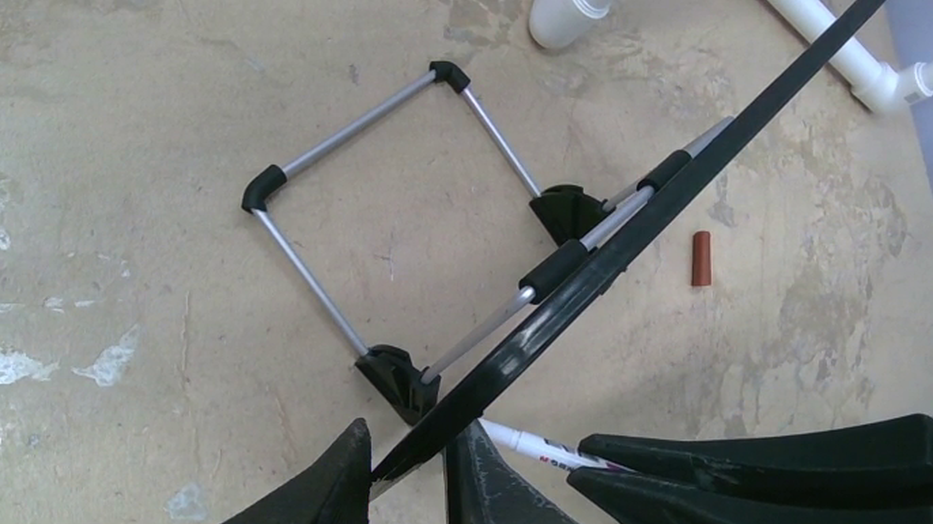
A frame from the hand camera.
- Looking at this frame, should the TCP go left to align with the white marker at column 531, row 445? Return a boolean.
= False
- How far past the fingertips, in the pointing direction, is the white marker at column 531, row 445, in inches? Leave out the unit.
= 1.9
